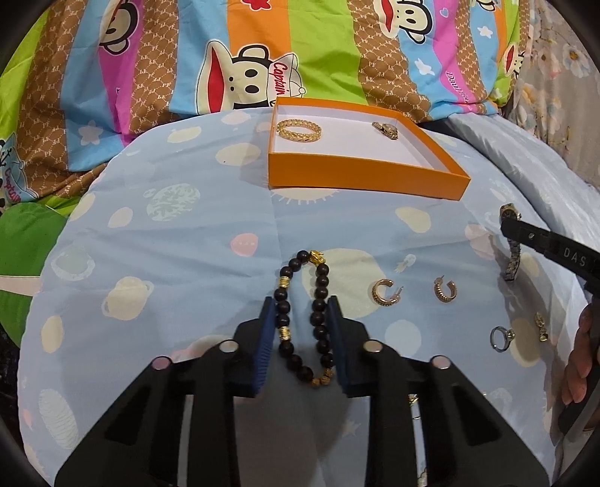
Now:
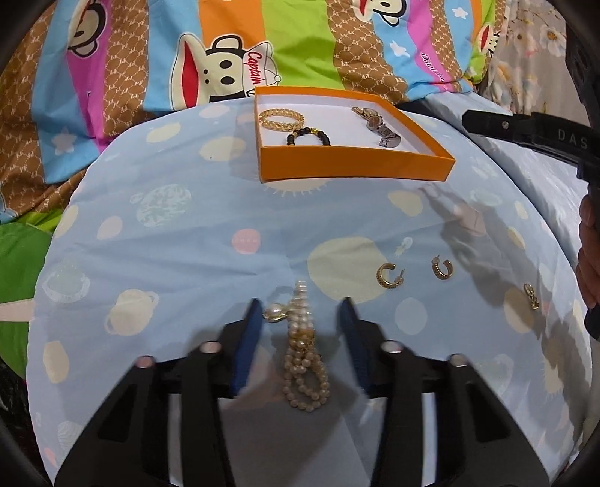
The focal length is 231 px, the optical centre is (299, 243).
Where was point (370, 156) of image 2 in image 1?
[381, 169]
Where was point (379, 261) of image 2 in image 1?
[377, 276]
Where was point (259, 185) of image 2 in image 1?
[267, 191]
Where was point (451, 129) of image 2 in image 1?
[472, 150]
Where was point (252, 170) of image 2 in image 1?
[262, 176]
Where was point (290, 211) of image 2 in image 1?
[292, 219]
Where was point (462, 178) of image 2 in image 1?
[477, 199]
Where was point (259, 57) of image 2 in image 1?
[284, 68]
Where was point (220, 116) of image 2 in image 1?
[240, 123]
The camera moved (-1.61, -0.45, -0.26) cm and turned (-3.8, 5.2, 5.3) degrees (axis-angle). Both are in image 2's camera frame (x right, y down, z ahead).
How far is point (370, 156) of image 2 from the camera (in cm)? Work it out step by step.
Same point in image 1: (381, 169)
Lens distortion: too large to triangulate
Depth by eye ~ 18.6 cm
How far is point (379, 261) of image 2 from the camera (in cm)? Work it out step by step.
Same point in image 1: (377, 276)
Lens distortion: small
Corrected for the turn = (377, 276) rotated by (3.8, -5.2, -5.3) degrees = (356, 254)
Disparity in x = 356 - 379 = -23 px
Pixels from centre = 356 - 299 = 57 px
Depth = (focal length * move right - pixels from centre * move ahead) / disparity = (231 * (-1.61) - 57 * (-0.26)) / (-23) = (-371.91 - (-14.82)) / (-23) = -357.09 / (-23) = 15.5 cm
